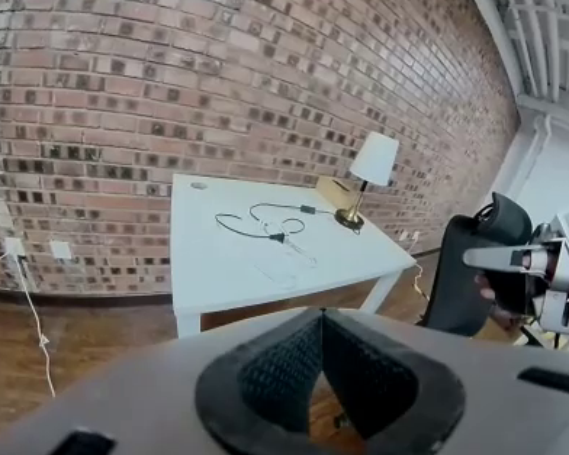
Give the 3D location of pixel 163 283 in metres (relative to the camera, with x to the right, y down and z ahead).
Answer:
(-0.624, 0.292, 1.078)

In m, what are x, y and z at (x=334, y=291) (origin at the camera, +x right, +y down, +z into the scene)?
(0.368, 0.493, 1.599)

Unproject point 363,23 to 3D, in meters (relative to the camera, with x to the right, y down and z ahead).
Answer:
(0.316, -0.890, 0.676)

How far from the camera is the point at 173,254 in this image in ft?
1.555

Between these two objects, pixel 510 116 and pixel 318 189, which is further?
pixel 510 116

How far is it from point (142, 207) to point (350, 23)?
115.1 cm

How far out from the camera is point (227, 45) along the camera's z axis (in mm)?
601

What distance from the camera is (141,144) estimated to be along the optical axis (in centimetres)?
69.3

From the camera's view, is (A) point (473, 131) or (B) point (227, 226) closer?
(B) point (227, 226)

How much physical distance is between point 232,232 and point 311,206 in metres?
0.408

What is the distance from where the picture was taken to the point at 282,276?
519 millimetres

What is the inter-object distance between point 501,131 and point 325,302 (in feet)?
9.617

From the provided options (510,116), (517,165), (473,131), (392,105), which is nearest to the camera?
(392,105)

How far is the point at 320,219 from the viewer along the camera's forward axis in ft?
2.713

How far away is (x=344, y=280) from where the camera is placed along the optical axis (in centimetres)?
56.8

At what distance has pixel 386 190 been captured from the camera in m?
1.388

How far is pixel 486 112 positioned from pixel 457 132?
61.0 centimetres

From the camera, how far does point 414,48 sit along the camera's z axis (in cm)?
81.4

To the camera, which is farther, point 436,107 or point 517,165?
point 517,165

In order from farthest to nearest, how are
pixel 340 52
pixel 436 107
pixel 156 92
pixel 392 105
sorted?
pixel 436 107 → pixel 392 105 → pixel 340 52 → pixel 156 92

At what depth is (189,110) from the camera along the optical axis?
0.692 meters

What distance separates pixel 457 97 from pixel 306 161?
52.78 inches
